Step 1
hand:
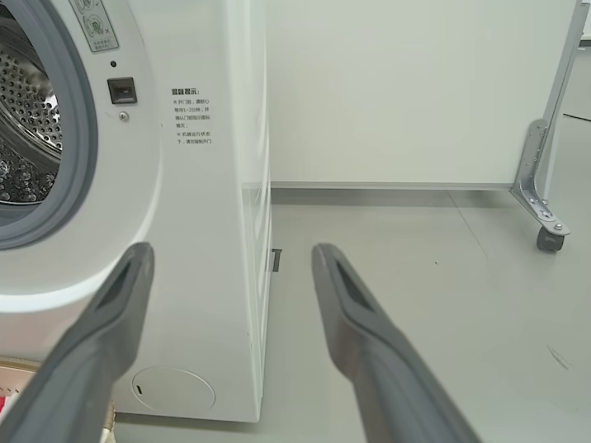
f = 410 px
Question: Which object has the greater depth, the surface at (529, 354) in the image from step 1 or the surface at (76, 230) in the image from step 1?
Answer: The surface at (529, 354) in the image from step 1.

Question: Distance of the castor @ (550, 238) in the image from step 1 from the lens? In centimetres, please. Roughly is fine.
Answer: 92 cm.

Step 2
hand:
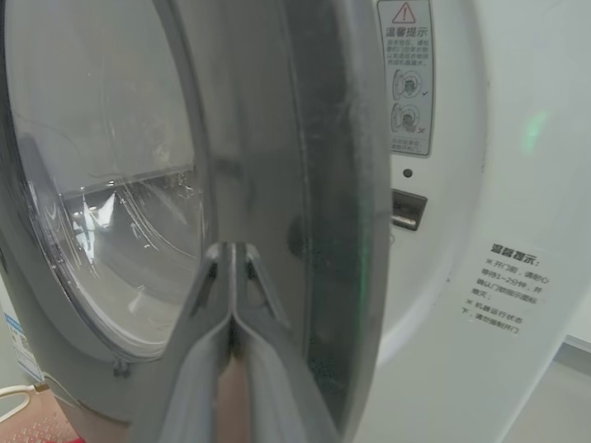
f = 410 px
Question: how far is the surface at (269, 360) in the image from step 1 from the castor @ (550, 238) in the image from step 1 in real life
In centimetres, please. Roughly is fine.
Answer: 64 cm.

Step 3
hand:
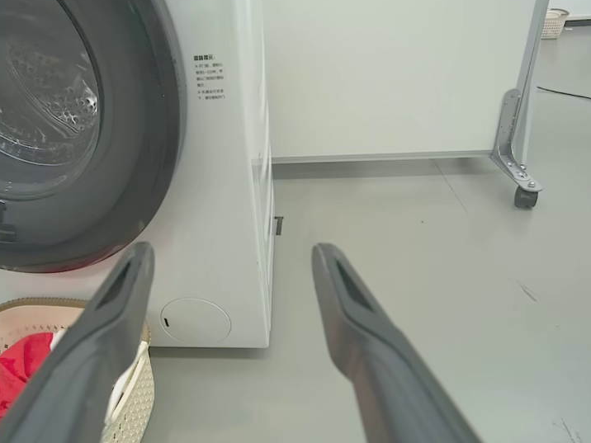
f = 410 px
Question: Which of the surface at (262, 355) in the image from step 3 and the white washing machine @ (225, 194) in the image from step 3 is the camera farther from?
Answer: The surface at (262, 355) in the image from step 3.

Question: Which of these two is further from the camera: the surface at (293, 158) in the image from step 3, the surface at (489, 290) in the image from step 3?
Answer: The surface at (293, 158) in the image from step 3.

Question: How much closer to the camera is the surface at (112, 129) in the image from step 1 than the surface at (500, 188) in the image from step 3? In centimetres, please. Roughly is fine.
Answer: 80 cm.

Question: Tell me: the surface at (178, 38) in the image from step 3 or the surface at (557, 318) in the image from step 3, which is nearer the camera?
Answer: The surface at (178, 38) in the image from step 3.

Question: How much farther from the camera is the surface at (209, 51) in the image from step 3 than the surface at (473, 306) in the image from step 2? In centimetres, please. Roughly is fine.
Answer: 16 cm.

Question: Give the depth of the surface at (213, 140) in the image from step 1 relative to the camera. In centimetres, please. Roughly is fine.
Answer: 31 cm.

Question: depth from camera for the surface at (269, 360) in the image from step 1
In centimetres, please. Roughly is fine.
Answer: 66 cm.

